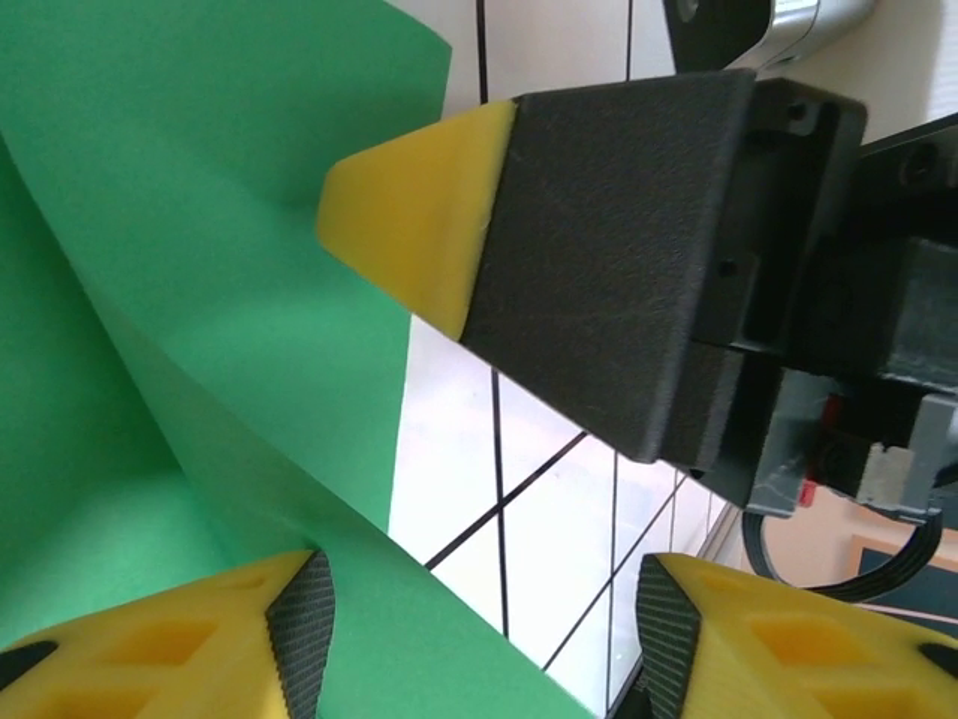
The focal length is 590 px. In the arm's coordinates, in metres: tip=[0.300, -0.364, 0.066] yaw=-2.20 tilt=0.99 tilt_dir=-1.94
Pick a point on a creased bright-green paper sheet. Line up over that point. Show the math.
Creased bright-green paper sheet: at (174, 131)
Spot straight below the gripper: (265, 489)
Error right in the image ~ -0.012 m
Error up in the image ~ 0.069 m
Image right, in the arm's axes = (cos(yaw), sin(yaw)) = (cos(-2.20), sin(-2.20)) = (-0.589, -0.808)
Image up, in the arm's axes = (-sin(yaw), cos(yaw)) = (0.808, -0.589)
Move = error right * image right + error up * image up = -0.012 * (-0.589, -0.808) + 0.069 * (0.808, -0.589) = (0.063, -0.031) m
New position = tip + move = (0.300, -0.364) + (0.063, -0.031) = (0.363, -0.395) m
Distance to move = sqrt(0.063**2 + (-0.031)**2) = 0.070 m
Already lined up (within 0.02 m)? 0.070 >= 0.02, so no
